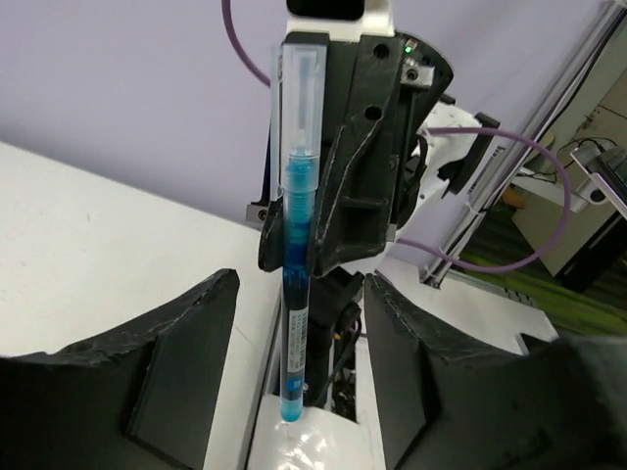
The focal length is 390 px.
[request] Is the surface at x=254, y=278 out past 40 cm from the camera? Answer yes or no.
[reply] Yes
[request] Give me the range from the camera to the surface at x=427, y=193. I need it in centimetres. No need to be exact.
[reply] The surface at x=427, y=193 appears at a camera distance of 50 cm.
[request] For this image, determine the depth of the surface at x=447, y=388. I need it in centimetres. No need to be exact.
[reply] The range from the camera to the surface at x=447, y=388 is 6 cm.
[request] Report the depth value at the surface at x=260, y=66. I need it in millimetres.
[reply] The depth of the surface at x=260, y=66 is 626 mm.
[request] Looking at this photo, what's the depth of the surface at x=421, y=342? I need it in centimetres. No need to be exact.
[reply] Looking through the camera, the surface at x=421, y=342 is about 8 cm away.
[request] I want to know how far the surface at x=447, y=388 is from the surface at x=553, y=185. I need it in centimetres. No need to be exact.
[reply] From the surface at x=447, y=388 to the surface at x=553, y=185 it is 77 cm.
